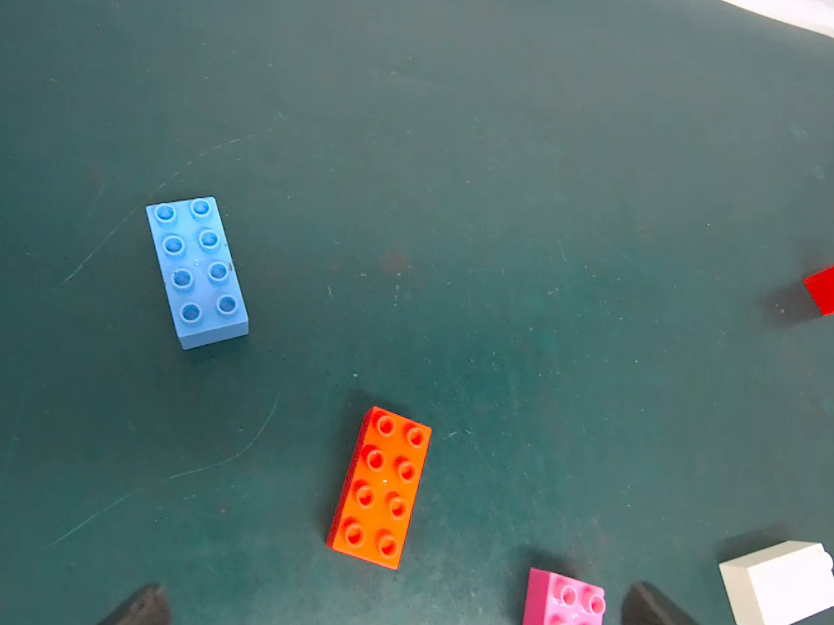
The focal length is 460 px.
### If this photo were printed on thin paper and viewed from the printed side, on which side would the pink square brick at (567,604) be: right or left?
right

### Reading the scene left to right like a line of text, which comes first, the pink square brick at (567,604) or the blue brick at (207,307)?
the blue brick

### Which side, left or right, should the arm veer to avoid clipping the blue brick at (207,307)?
right

